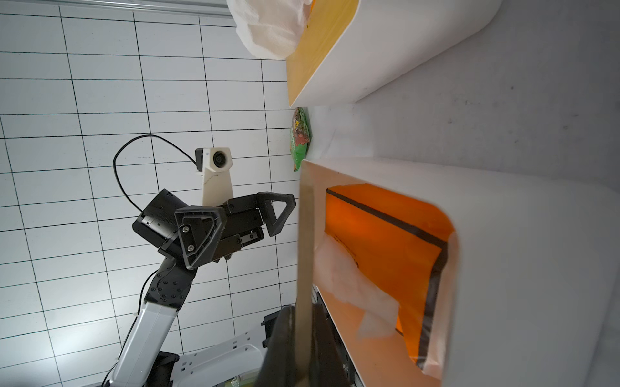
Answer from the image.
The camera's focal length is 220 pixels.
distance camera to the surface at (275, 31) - 0.216 m
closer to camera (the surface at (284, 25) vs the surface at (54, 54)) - the surface at (284, 25)
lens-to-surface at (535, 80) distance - 0.119 m
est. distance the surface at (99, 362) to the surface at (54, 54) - 0.844 m
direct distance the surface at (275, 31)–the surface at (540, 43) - 0.199 m
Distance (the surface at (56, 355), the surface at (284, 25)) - 1.033 m
